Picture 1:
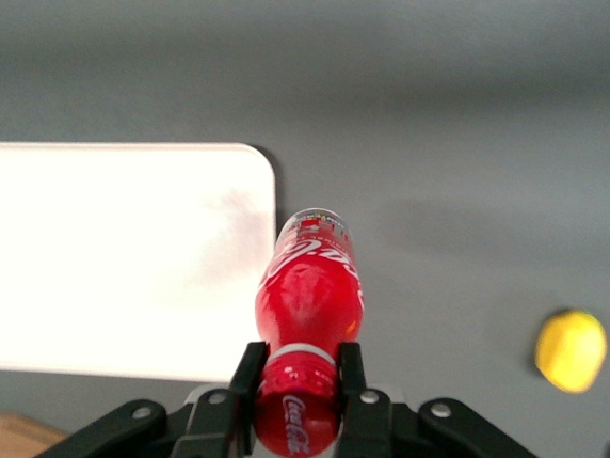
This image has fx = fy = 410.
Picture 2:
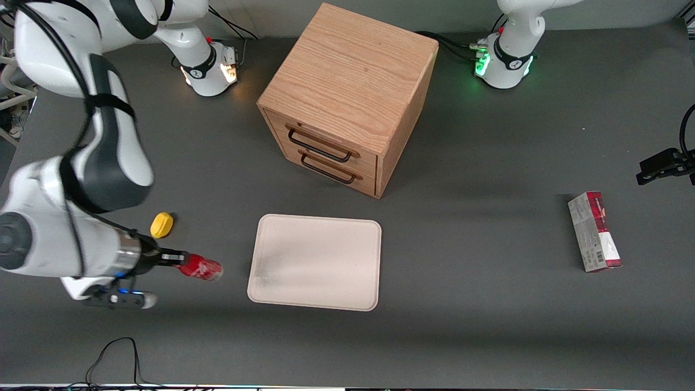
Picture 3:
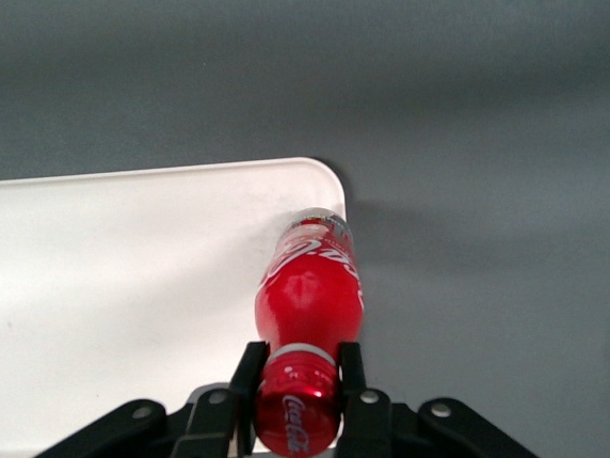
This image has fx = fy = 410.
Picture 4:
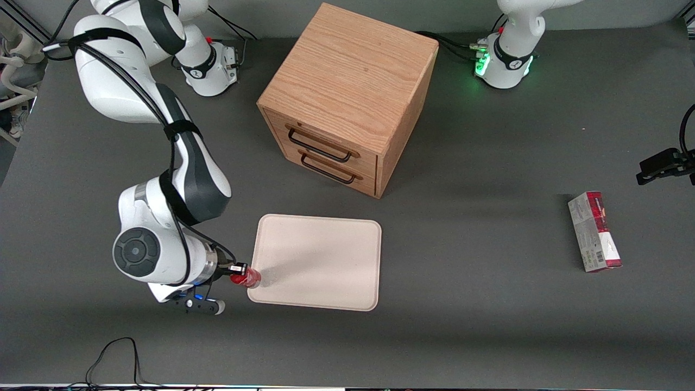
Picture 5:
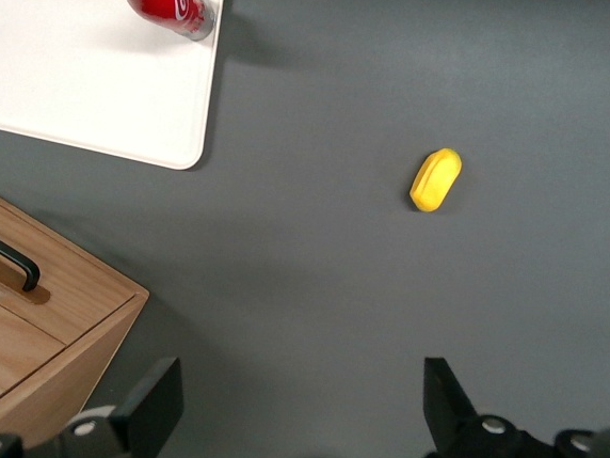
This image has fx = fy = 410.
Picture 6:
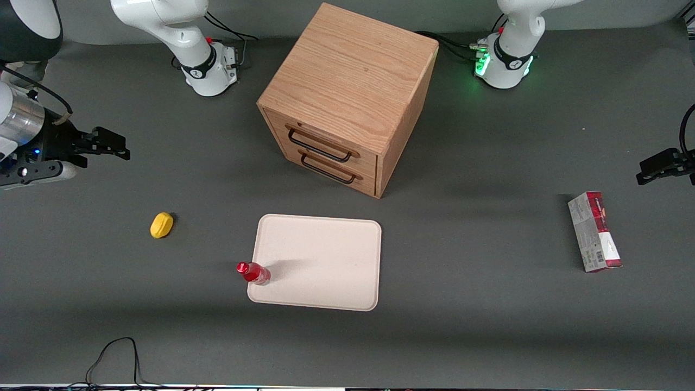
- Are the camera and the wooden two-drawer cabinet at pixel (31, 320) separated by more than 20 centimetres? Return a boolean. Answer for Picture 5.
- True
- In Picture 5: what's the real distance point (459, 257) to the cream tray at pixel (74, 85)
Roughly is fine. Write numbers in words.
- Fifty-six centimetres
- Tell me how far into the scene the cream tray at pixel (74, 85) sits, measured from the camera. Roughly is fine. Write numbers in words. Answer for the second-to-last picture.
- Fifty-five centimetres
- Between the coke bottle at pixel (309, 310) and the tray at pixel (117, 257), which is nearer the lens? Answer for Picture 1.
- The coke bottle
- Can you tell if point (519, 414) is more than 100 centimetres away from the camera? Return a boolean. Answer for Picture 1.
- False
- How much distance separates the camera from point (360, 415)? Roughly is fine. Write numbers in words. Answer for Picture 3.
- Ten centimetres
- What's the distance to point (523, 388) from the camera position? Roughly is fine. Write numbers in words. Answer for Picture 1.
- Forty-four centimetres
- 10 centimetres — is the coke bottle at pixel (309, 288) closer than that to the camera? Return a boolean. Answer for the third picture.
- False
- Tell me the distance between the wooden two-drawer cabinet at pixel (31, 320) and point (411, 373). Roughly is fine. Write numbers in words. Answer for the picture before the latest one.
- Fifty centimetres
